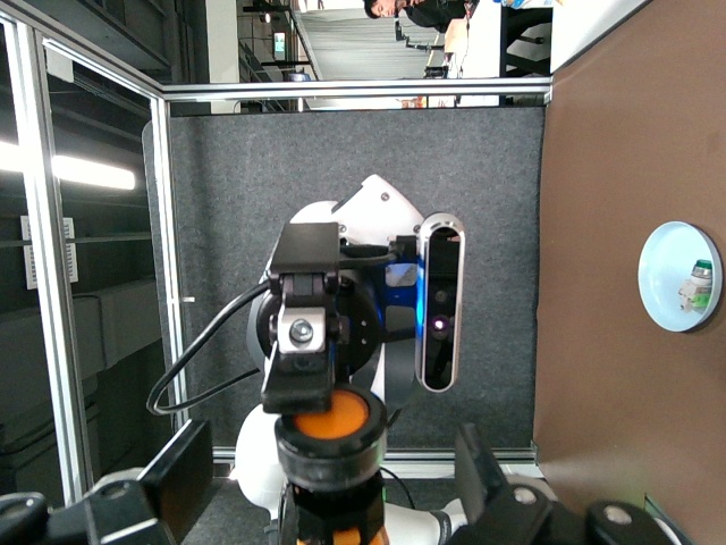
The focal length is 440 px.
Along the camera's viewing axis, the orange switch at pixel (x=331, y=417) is six inches out.
